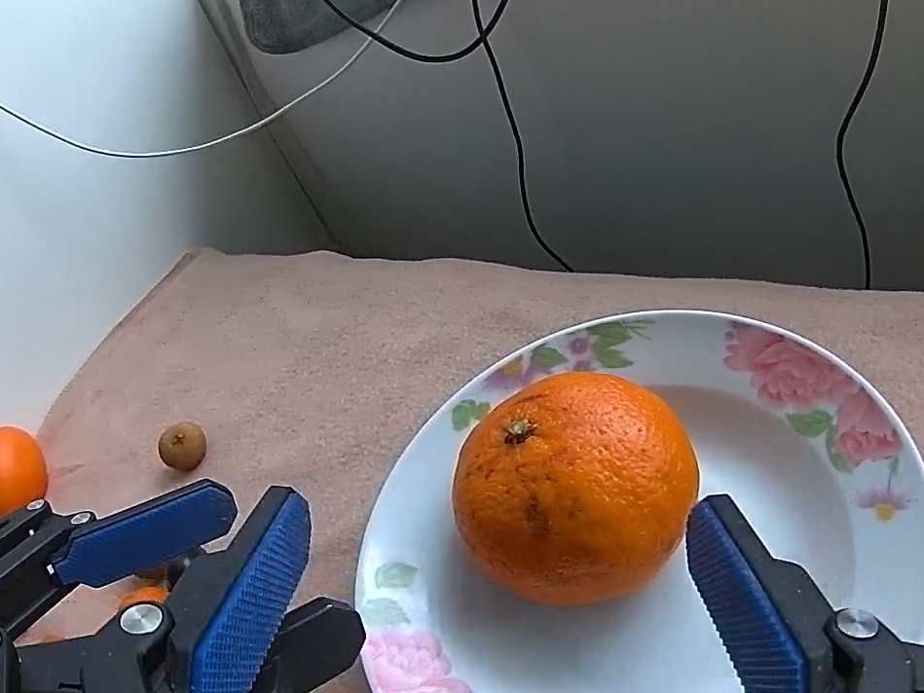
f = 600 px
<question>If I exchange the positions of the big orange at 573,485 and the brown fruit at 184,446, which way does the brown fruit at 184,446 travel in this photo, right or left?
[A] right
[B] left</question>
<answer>A</answer>
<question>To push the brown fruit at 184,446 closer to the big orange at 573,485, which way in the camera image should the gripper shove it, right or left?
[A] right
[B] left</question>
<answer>A</answer>
